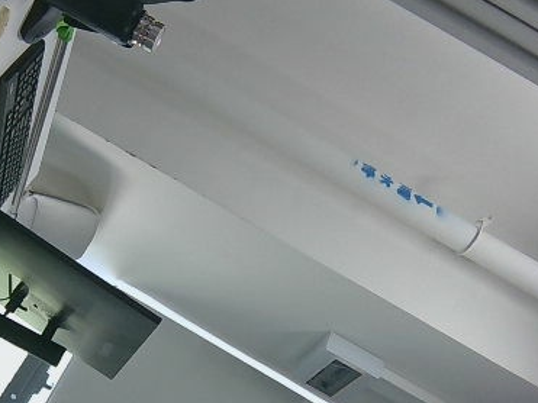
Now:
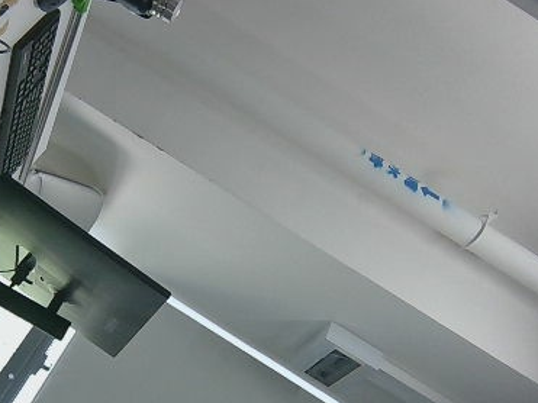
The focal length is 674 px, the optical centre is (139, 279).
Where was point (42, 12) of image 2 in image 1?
[26, 44]
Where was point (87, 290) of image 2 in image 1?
[81, 317]
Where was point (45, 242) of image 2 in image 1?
[37, 272]
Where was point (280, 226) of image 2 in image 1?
[275, 239]
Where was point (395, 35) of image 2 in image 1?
[382, 46]
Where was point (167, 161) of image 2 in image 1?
[160, 179]
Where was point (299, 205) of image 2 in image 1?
[293, 217]
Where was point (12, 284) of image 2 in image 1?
[6, 312]
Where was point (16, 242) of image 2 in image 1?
[9, 271]
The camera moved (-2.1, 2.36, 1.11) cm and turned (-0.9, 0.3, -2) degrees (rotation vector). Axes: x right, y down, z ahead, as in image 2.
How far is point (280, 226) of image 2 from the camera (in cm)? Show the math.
Match in image 1: (275, 239)
Lens distortion: small
Without the rotation = (275, 239) rotated by (0.9, -0.3, 2) degrees = (273, 233)
Parallax in x = 273 - 280 = -7 px, too small to triangulate
Depth by eye ≈ 240.5 cm
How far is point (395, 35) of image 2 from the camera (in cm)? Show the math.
Match in image 1: (382, 46)
Lens distortion: small
Without the rotation = (382, 46) rotated by (0.9, -0.3, 2) degrees = (388, 43)
Parallax in y = 43 - 35 = 8 px, too small to triangulate
Depth by eye ≈ 244.5 cm
